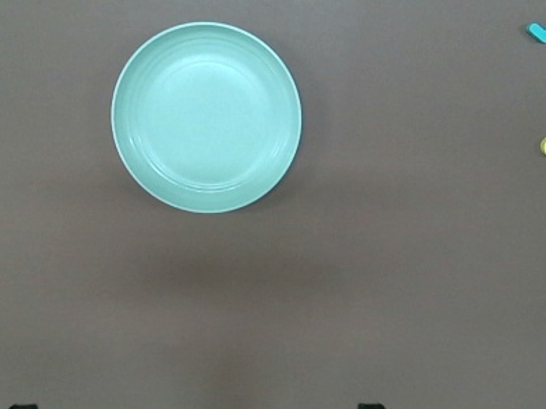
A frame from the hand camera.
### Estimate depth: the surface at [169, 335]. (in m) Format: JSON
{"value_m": 0.651}

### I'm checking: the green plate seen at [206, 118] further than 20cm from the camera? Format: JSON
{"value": true}

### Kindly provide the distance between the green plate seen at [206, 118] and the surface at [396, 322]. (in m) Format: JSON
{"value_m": 0.332}

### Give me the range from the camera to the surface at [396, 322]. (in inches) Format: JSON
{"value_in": 25.8}

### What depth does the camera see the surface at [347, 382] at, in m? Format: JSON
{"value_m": 0.677}

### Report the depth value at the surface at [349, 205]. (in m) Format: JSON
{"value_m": 0.611}

